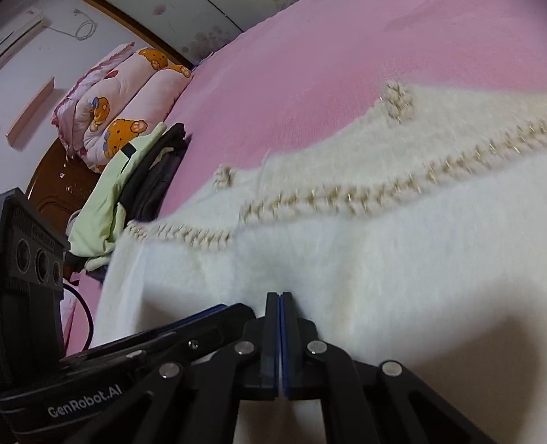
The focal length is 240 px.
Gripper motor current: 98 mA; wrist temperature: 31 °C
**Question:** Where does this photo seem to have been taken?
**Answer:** On a bed in a bedroom

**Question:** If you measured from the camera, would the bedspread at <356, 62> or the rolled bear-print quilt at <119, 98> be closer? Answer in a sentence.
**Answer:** The bedspread is closer.

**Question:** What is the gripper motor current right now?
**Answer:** The gripper motor current is 98 mA.

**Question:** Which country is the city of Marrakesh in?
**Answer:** Morocco

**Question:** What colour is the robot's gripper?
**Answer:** The gripper is black.

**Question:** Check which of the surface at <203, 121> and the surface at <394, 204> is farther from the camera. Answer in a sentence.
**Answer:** The surface at <203, 121> is further away.

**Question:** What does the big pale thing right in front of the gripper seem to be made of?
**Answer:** Soft fabric

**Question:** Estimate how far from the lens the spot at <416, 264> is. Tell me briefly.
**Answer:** 10.1cm, roughly.

